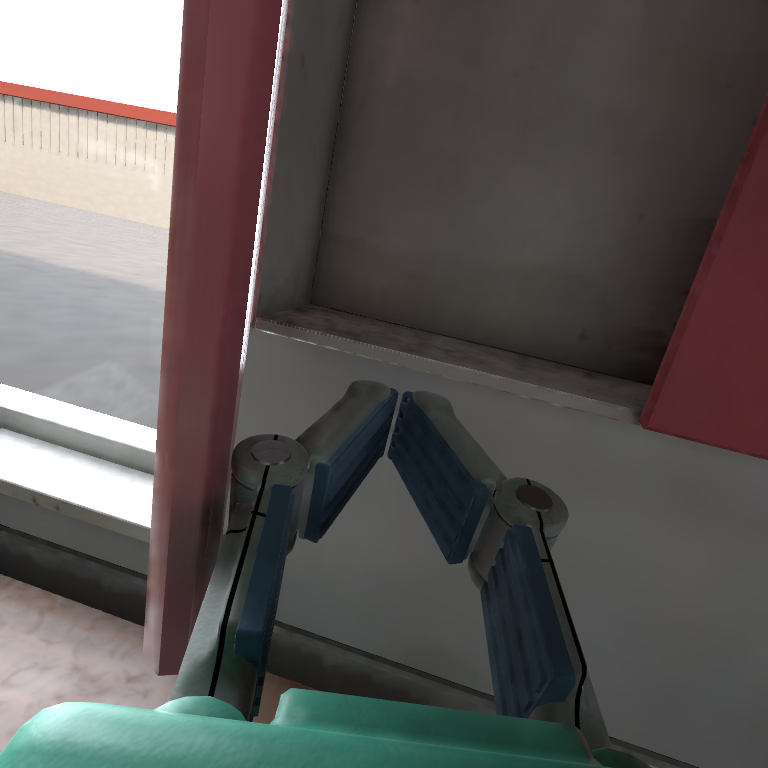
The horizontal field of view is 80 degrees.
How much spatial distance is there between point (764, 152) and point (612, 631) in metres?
0.519

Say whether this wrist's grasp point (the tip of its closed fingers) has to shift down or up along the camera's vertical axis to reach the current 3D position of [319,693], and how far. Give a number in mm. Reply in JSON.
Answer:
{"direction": "down", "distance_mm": 16}

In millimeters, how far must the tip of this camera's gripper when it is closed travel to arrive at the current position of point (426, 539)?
485

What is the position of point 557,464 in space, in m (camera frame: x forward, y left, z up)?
(0.515, -0.196, -0.091)

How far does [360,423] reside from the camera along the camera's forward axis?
10.8cm

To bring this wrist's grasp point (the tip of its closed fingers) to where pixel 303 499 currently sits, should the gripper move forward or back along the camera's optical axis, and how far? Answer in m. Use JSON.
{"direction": "back", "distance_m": 0.029}

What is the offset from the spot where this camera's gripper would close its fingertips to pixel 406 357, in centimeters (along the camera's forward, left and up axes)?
(25.0, -1.6, 3.6)

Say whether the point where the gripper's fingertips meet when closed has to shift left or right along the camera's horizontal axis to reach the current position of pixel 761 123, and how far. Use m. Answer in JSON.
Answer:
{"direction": "right", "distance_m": 0.231}

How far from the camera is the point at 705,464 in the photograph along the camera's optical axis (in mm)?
483

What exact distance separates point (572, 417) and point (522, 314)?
5.05 inches

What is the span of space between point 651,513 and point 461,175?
41.7 cm

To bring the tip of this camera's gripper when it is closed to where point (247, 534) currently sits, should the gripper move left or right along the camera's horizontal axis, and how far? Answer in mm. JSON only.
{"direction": "left", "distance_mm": 24}

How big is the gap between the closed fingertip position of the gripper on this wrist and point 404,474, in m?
0.011

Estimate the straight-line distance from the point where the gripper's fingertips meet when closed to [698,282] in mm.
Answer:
292

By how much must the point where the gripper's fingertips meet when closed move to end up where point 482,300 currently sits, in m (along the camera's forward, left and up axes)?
(0.350, -0.100, 0.102)

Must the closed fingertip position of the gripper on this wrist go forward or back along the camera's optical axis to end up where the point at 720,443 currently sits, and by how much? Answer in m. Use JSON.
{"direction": "forward", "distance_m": 0.204}

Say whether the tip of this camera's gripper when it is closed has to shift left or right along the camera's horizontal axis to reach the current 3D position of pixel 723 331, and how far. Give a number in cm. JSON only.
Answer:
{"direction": "right", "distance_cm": 22.9}

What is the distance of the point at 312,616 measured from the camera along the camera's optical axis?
641 millimetres

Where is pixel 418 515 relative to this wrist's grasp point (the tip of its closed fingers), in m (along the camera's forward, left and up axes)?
(0.441, -0.040, -0.149)

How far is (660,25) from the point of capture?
391 mm
